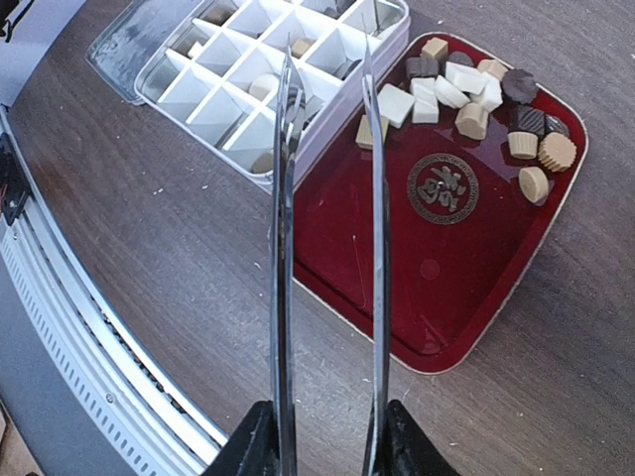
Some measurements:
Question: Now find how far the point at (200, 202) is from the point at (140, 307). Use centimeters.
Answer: 11.6 centimetres.

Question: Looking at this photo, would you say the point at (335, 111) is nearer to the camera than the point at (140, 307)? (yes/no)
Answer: Yes.

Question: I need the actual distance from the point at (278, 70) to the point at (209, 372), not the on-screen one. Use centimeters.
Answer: 26.0 centimetres.

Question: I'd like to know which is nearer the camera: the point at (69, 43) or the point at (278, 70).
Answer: The point at (278, 70).

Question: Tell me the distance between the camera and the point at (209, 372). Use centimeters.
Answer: 25.7 centimetres.

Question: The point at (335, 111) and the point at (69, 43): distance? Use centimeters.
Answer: 51.7 centimetres.

